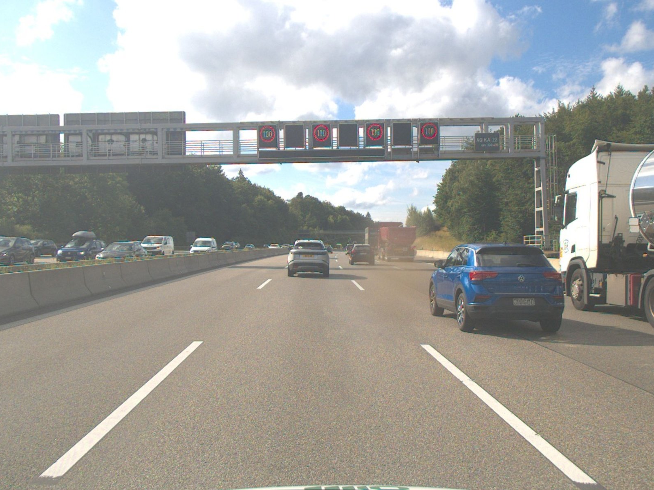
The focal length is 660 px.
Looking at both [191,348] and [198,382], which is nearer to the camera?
[198,382]

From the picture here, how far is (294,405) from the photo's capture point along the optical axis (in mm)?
6261

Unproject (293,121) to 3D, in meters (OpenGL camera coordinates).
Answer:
(-2.38, 8.34, -46.42)

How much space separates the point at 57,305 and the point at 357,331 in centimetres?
772

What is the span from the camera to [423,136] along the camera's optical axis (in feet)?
153

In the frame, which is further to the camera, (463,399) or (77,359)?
(77,359)

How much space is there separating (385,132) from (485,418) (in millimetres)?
41514

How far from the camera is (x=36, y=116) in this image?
160 feet

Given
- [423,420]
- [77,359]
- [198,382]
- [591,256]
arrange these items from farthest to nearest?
[591,256]
[77,359]
[198,382]
[423,420]

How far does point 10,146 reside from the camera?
4733cm

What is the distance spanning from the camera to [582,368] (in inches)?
328

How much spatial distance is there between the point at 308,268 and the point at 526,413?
22480 mm

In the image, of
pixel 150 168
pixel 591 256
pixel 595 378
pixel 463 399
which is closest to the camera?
pixel 463 399

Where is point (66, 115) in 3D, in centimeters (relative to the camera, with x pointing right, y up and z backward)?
(-1936, 914, -4877)

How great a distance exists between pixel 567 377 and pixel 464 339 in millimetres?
3066

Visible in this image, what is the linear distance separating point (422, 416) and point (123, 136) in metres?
46.8

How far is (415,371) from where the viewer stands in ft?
26.4

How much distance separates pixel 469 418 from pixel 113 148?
4580 centimetres

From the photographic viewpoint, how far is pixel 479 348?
32.4 ft

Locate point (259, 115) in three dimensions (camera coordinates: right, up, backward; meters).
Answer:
(-4.75, 8.68, -46.43)

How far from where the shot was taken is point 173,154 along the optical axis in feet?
160

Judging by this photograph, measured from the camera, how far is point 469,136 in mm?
47450

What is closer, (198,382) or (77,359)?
(198,382)
